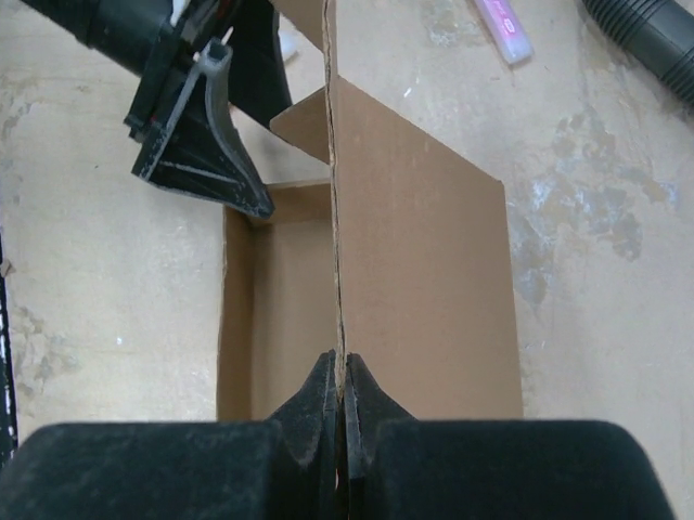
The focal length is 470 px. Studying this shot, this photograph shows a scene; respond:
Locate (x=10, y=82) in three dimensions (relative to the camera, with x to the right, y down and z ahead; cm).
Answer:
(-31.5, -16.6, 43.8)

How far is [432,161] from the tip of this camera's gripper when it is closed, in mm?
130

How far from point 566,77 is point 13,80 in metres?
0.498

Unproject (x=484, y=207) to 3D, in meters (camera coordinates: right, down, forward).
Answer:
(0.085, -0.032, 0.292)

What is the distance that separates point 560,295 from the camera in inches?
14.40

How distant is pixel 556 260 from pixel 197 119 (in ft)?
0.928

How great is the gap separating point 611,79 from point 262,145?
297 millimetres

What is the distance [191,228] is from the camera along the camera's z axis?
0.400 m

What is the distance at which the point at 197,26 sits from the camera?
230mm

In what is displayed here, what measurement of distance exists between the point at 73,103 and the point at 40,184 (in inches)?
3.15

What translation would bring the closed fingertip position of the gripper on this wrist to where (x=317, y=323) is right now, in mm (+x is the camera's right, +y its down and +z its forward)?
(-22, 23, 229)

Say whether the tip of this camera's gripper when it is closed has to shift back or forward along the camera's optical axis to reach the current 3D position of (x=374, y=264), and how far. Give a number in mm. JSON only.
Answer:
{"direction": "forward", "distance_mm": 37}

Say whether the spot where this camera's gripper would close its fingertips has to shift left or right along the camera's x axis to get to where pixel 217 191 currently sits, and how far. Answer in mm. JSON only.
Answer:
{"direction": "left", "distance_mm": 79}

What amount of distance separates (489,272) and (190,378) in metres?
0.249

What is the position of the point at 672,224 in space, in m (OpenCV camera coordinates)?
(0.257, -0.028, 0.367)

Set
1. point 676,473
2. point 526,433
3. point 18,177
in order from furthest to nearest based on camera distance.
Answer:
point 18,177 → point 676,473 → point 526,433

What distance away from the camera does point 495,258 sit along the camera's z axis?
294mm

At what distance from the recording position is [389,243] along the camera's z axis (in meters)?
0.197

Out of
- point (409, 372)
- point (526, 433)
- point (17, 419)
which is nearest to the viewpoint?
point (526, 433)

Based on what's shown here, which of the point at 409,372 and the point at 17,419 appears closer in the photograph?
the point at 409,372

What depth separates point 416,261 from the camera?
0.214 meters

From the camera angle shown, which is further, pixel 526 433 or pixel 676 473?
pixel 676 473

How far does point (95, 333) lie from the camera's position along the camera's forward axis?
1.287 feet

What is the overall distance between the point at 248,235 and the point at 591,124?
0.972 feet

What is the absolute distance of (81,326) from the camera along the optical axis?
15.52 inches

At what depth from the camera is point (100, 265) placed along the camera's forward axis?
0.402m
